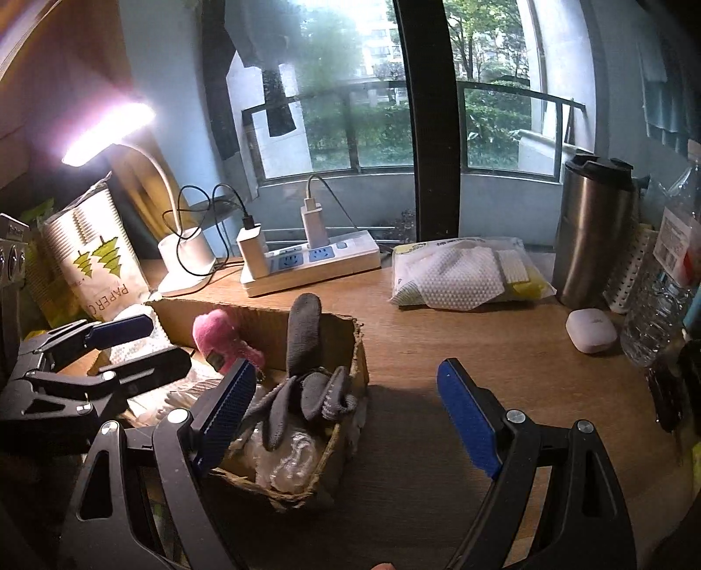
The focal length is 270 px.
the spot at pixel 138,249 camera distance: 48.9 cm
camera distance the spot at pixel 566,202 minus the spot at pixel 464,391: 11.9 cm
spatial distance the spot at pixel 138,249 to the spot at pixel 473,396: 68.1 cm
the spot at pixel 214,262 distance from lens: 43.2 cm
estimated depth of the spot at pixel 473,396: 8.3 cm
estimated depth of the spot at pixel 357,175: 46.7 cm
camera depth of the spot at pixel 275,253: 38.6 cm
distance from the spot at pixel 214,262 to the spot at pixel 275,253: 13.5 cm
